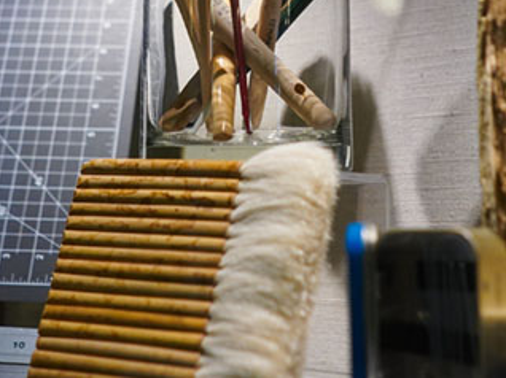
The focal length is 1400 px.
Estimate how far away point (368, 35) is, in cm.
97.1
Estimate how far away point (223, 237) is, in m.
0.708
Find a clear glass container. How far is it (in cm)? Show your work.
Position in the image: (282, 69)
Endpoints: (144, 35), (350, 89)
Span in pixels = √((350 − 144)² + (89 − 35)²) = 213 px
Physical span ≈ 12.8 cm
Distance from the camera = focal length × physical span / span in pixels = 1400 × 12.8 / 213 = 84.1 cm
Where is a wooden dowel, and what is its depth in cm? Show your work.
Position in the image: (123, 334)
Endpoints: (40, 326), (201, 342)
Span in pixels = √((201 − 40)² + (342 − 326)²) = 162 px
Physical span ≈ 8.1 cm
Distance from the camera = focal length × physical span / span in pixels = 1400 × 8.1 / 162 = 70.0 cm
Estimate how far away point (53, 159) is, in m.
0.998
